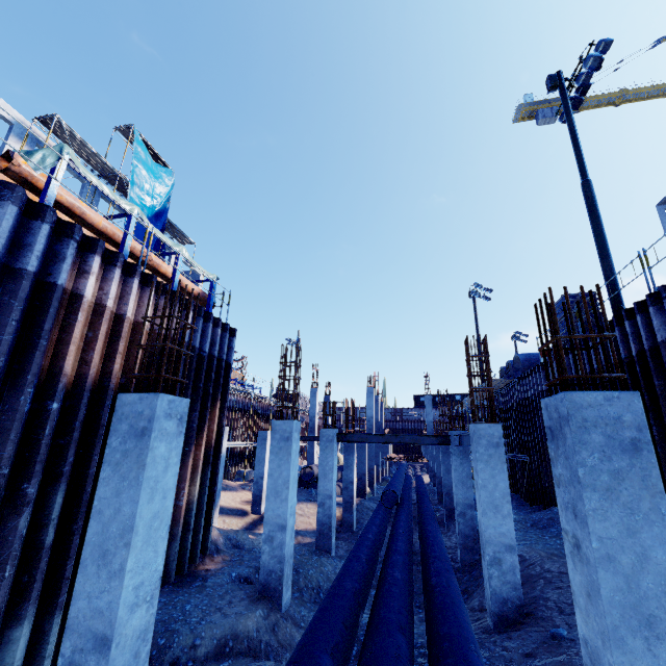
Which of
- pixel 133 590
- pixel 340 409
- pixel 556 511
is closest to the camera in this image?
pixel 133 590

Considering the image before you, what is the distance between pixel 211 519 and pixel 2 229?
8705 millimetres

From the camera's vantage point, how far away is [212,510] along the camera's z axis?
9.94m

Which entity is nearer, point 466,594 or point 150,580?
point 150,580

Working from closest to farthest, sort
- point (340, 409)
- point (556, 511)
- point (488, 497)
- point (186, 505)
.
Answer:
1. point (488, 497)
2. point (186, 505)
3. point (556, 511)
4. point (340, 409)

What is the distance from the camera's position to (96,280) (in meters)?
6.66

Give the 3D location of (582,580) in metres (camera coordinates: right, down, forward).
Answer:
(2.19, 2.17, 2.93)

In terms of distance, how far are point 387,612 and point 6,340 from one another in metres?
6.90

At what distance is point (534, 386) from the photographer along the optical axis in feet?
53.2

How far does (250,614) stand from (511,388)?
58.8 feet

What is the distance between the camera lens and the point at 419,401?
62750 mm

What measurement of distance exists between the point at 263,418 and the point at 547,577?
27.3 metres

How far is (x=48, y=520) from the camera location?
18.0 ft

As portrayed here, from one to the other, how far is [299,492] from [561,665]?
17.8m

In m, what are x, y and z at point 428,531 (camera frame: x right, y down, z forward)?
(2.68, 5.59, 9.38)

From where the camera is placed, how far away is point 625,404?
2992mm

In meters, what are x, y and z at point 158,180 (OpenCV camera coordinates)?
(-12.48, -10.92, 23.84)

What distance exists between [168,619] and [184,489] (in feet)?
9.18

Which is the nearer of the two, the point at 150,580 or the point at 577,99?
the point at 150,580

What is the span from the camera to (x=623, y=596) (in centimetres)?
260

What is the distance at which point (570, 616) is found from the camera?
20.4ft

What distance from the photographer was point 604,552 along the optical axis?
8.89 ft
